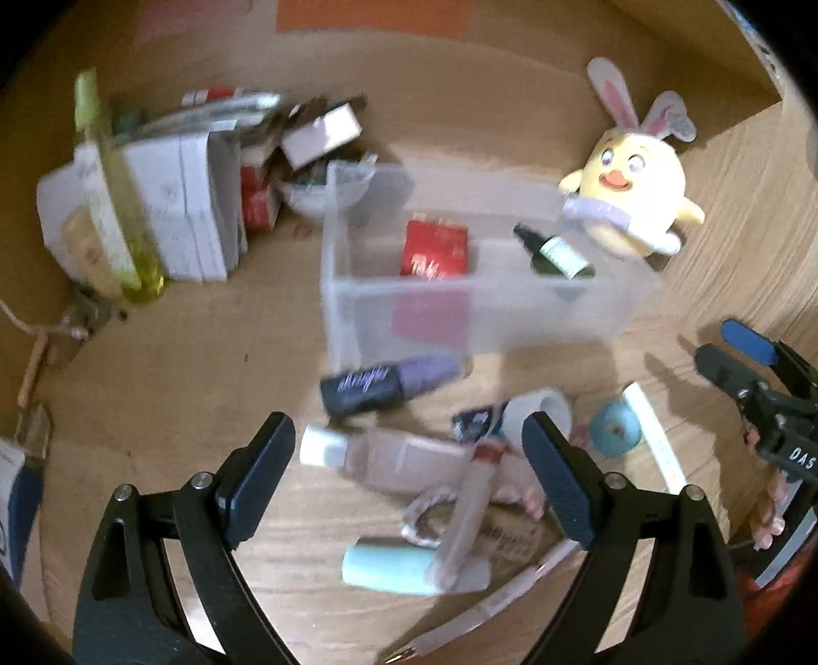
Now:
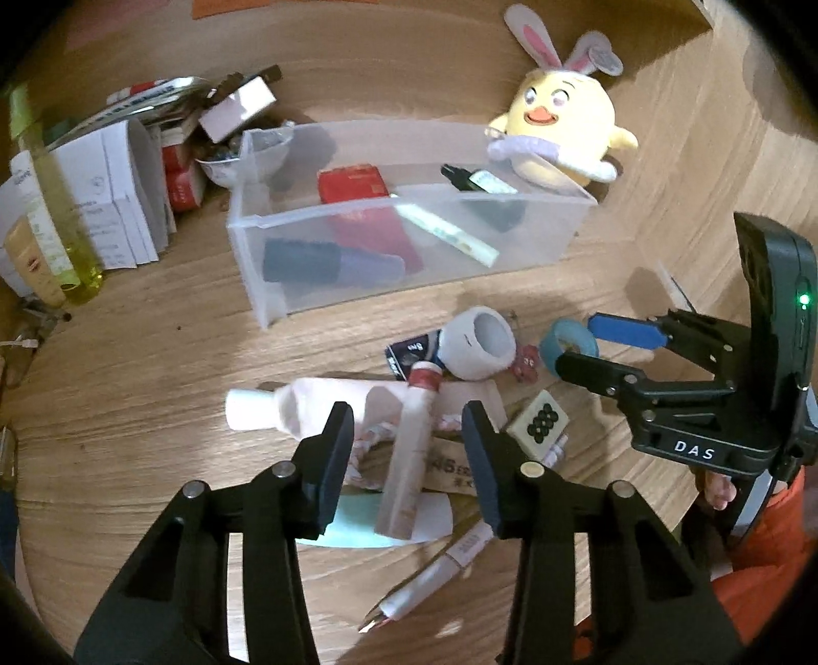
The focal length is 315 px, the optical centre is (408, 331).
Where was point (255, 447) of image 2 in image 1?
[316, 490]
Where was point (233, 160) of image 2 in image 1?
[313, 190]
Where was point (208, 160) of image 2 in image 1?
[287, 185]
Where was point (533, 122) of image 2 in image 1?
[608, 185]
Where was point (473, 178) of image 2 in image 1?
[546, 246]
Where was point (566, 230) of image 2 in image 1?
[630, 310]
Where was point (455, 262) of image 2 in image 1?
[525, 334]
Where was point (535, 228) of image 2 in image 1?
[603, 309]
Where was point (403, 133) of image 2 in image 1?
[485, 187]
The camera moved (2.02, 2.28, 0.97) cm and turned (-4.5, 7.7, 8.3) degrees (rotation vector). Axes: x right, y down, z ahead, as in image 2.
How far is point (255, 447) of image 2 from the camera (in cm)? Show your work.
In image 1: (316, 490)
Lens distortion: too large to triangulate
Depth by eye ≈ 13.9 cm
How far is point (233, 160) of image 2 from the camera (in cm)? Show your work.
In image 1: (313, 190)
Lens distortion: too large to triangulate
Depth by eye ≈ 21.9 cm
